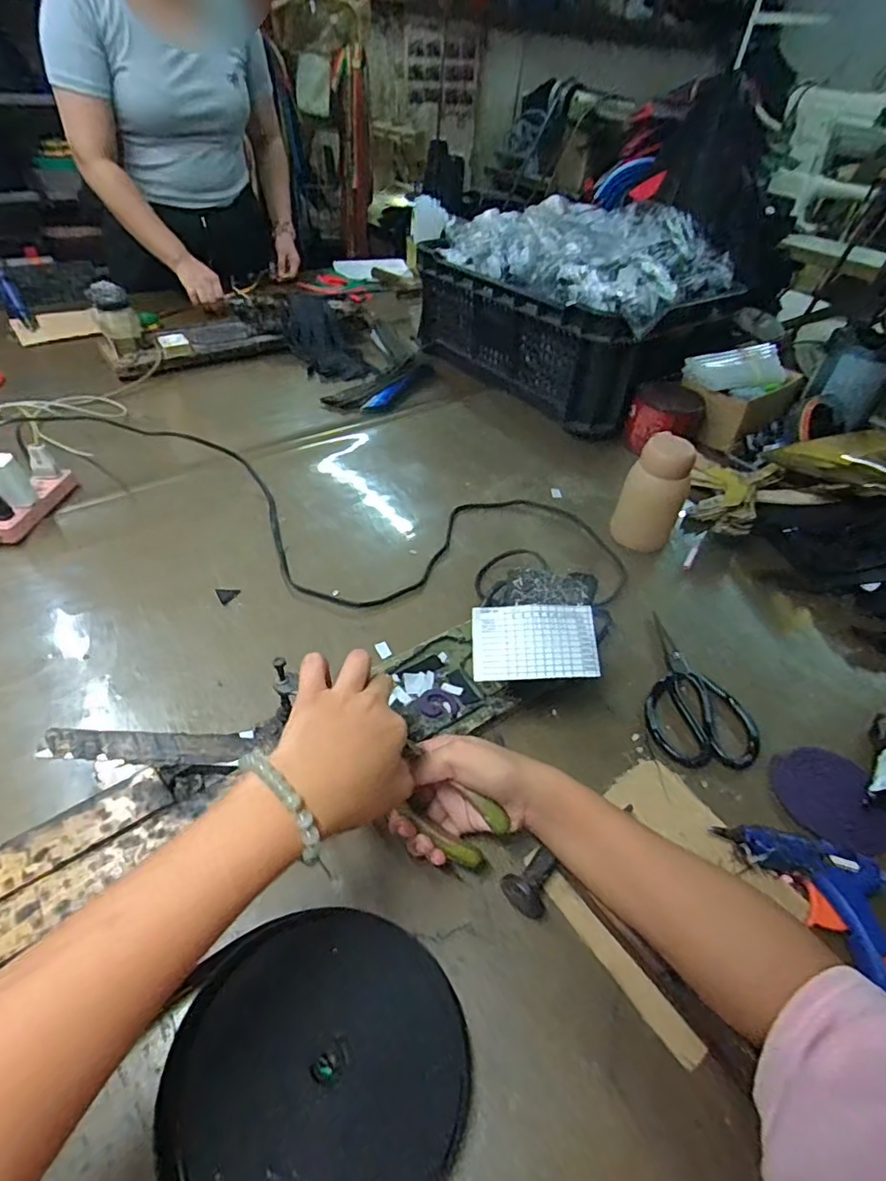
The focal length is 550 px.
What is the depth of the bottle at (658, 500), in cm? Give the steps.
Opposite edges: (678, 436), (629, 550)
Actual size: about 15.2 cm
Size in pixels = sqrt((678 - 629)^2 + (550 - 436)^2) = 124 px
Depth = focal length * actual size / size in pixels = 550 * 15.2 / 124 = 67.4 cm
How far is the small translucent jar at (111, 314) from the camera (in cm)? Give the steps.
Opposite edges: (95, 281), (134, 352)
Actual size: about 14.2 cm
Size in pixels = sqrt((134 - 95)^2 + (352 - 281)^2) = 81 px
Depth = focal length * actual size / size in pixels = 550 * 14.2 / 81 = 96.4 cm
